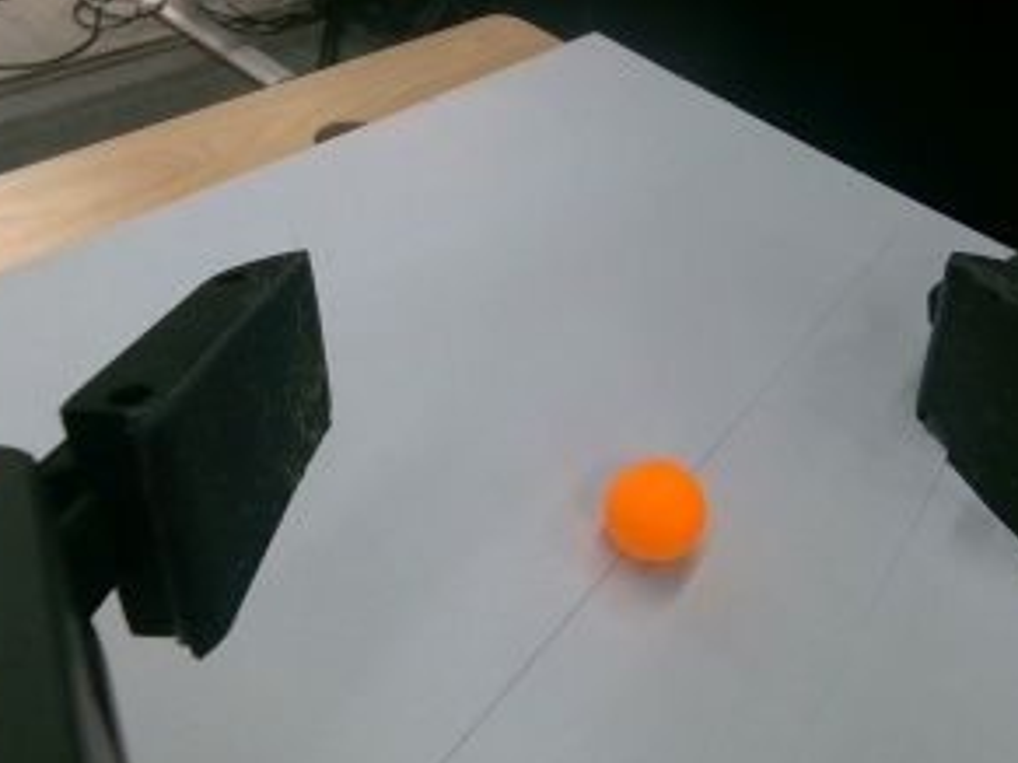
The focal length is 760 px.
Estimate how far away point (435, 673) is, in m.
0.26
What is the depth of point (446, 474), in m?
0.32
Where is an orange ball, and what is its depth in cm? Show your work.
Location: (655, 498)
Edges: (655, 460), (655, 561)
Size in the image = 561 − 460 = 101 px
True size ≈ 3.8 cm
Depth = focal length × true size ÷ size in the image = 760 × 3.8 ÷ 101 = 28.6 cm
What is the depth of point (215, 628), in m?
0.07
